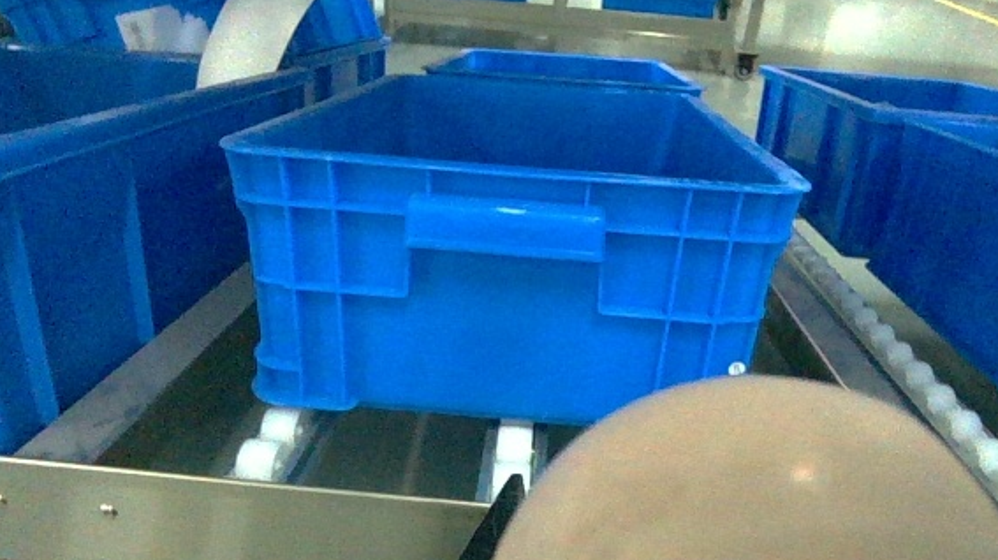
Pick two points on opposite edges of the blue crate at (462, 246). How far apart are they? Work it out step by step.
Actual size ≈ 29.0 cm
Edges: (250, 234), (772, 264)
Size in pixels = √((772 - 250)² + (264 - 234)²) = 523 px
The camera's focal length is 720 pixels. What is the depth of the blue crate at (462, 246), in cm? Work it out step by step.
Distance = focal length × actual size / size in pixels = 720 × 29.0 / 523 = 39.9 cm
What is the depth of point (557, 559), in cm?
8.2
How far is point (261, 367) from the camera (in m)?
0.436
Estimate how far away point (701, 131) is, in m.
0.630
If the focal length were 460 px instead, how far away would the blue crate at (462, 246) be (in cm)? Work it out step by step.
Distance = focal length × actual size / size in pixels = 460 × 29.0 / 523 = 25.5 cm
